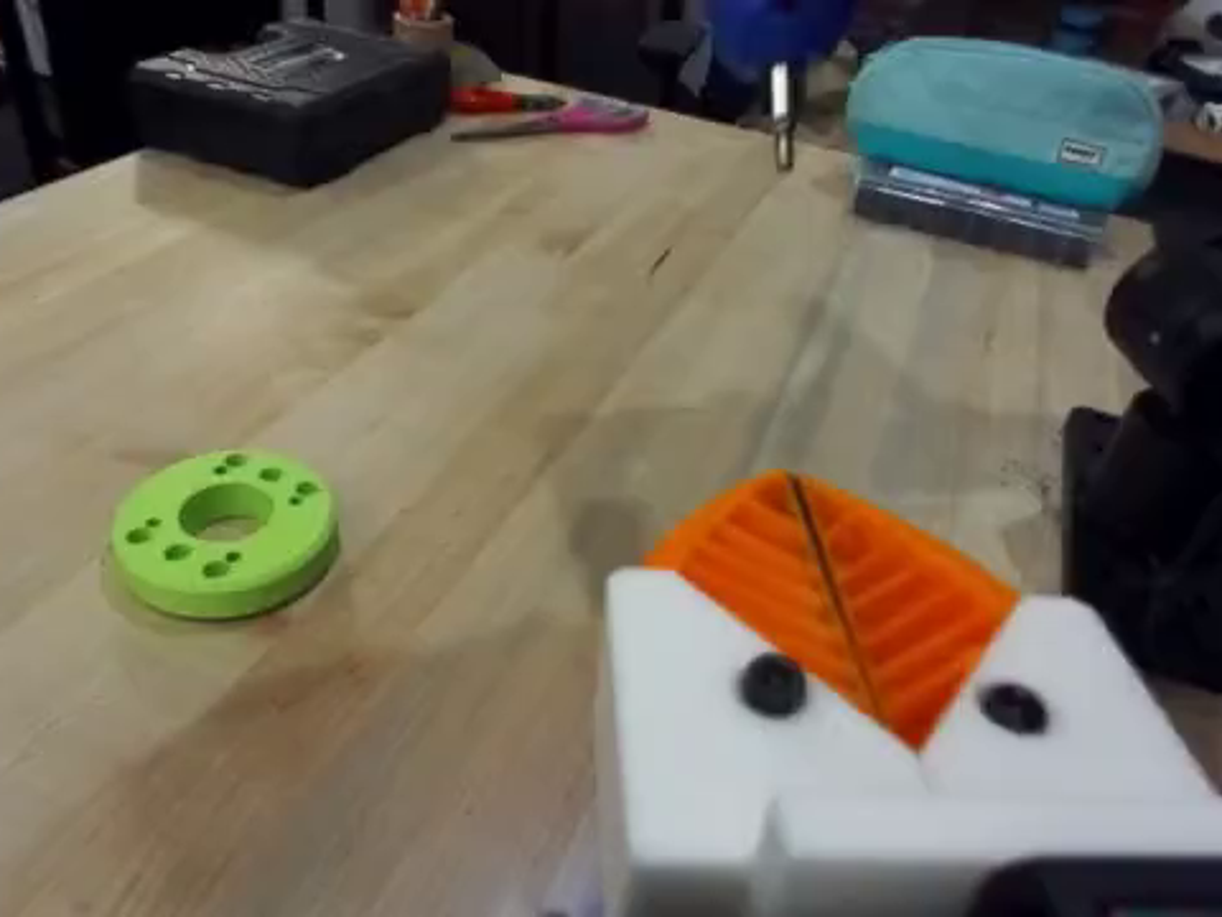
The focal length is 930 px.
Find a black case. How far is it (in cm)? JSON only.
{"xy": [288, 98], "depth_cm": 68.0}
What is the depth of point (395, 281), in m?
0.605
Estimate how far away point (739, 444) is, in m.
0.499
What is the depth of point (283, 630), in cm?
36.6
